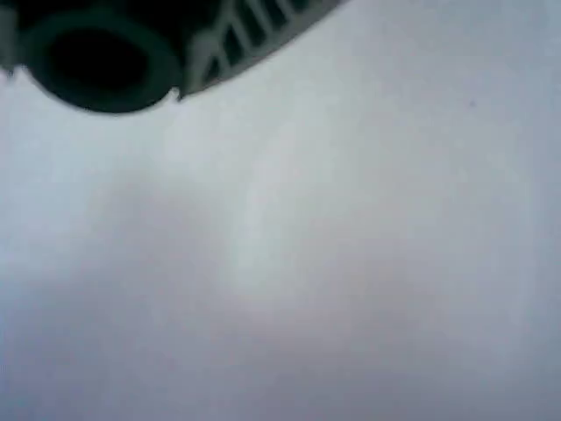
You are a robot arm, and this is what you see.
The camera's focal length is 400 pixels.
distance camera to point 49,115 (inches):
6.5
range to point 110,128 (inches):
6.6
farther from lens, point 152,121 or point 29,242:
point 29,242
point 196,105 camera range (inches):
6.4
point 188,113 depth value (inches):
6.4
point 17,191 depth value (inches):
7.2
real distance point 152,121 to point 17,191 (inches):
2.9
